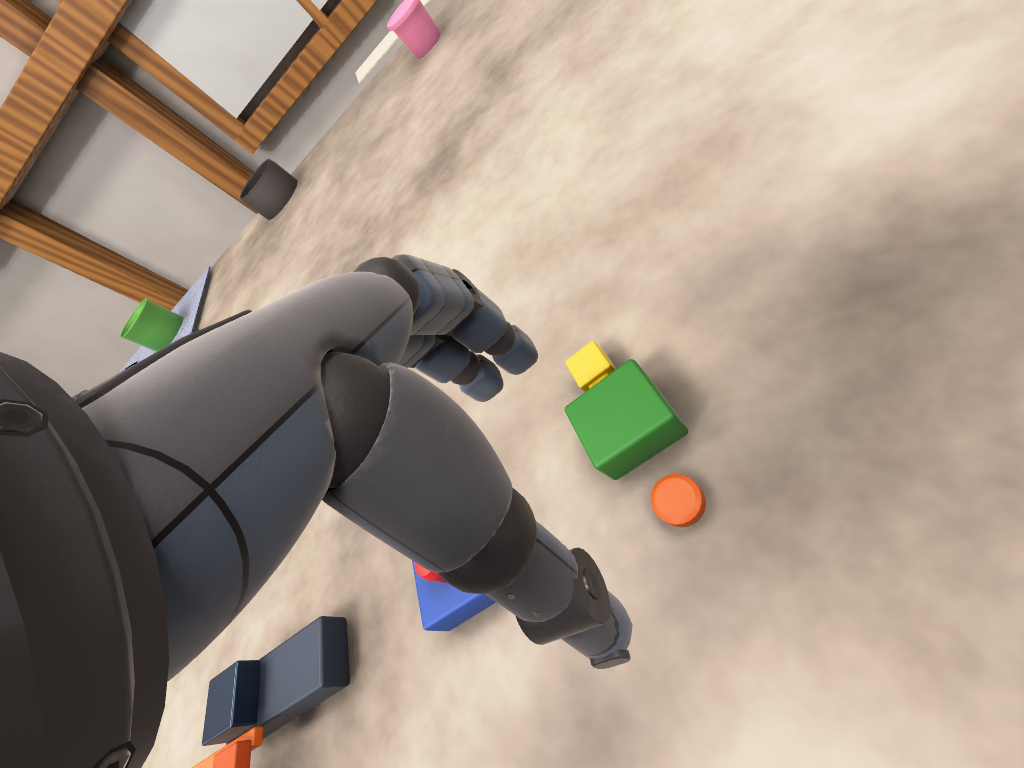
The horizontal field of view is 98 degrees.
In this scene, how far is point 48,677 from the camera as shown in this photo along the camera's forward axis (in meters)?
0.03

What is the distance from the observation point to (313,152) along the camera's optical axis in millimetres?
1131

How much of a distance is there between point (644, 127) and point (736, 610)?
0.39 meters

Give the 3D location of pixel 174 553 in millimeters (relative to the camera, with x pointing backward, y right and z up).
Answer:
(-45, -34, -17)

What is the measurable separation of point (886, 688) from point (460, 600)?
20.8 centimetres

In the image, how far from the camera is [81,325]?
6.540 feet

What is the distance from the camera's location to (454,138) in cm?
64.8

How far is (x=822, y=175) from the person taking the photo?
28.3 cm

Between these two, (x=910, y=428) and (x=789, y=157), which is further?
(x=789, y=157)

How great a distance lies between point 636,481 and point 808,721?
127 mm

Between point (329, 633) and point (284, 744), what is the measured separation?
0.317 feet

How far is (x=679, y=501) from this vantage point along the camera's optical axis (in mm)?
242

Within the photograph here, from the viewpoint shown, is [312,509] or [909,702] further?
[909,702]

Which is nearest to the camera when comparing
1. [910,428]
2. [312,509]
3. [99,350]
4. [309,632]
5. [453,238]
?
[312,509]

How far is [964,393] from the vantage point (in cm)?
19.9

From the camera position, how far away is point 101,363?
214.3cm

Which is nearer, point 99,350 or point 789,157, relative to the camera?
point 789,157

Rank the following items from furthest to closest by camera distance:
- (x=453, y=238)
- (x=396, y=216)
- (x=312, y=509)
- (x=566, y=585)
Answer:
(x=396, y=216), (x=453, y=238), (x=566, y=585), (x=312, y=509)

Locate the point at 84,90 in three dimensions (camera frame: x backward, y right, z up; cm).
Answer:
(-140.1, -134.5, 92.3)

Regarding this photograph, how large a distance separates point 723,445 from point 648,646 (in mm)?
114

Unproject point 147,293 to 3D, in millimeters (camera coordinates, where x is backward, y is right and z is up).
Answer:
(-1879, -1538, 382)

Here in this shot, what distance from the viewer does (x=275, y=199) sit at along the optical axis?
1.06 metres

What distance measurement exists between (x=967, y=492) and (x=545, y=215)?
0.36m
